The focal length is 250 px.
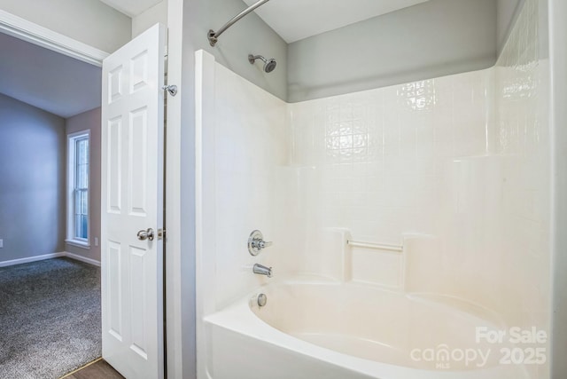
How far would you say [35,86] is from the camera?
11.5ft

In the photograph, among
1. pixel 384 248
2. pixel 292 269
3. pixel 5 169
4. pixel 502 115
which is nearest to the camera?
pixel 502 115

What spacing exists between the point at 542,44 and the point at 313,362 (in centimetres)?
142

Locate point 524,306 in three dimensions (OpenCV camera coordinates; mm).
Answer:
(992, 482, 1046)

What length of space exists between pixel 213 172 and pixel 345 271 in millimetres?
1219

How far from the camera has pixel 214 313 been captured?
4.66 feet

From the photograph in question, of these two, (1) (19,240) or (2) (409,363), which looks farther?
(1) (19,240)

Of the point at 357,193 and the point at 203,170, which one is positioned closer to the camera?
the point at 203,170

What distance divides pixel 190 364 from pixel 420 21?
2589mm

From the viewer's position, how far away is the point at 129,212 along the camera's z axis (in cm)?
151

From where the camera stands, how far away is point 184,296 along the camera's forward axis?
1.36m

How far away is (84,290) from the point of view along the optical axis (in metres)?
2.93

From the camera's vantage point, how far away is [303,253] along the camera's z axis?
2.12m

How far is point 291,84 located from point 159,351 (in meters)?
2.11

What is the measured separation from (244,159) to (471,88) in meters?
1.52

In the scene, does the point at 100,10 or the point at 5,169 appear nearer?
the point at 100,10

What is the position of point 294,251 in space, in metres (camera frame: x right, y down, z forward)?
(0.09, 0.53, 2.15)

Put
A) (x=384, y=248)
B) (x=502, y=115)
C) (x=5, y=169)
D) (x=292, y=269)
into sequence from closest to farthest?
1. (x=502, y=115)
2. (x=384, y=248)
3. (x=292, y=269)
4. (x=5, y=169)

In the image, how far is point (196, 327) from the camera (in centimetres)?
141

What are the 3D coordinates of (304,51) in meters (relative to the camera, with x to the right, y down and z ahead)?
(0.18, -1.18, 2.16)

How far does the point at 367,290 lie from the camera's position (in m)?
1.81

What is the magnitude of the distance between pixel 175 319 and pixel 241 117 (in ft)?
4.14

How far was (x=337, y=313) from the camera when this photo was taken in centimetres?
185
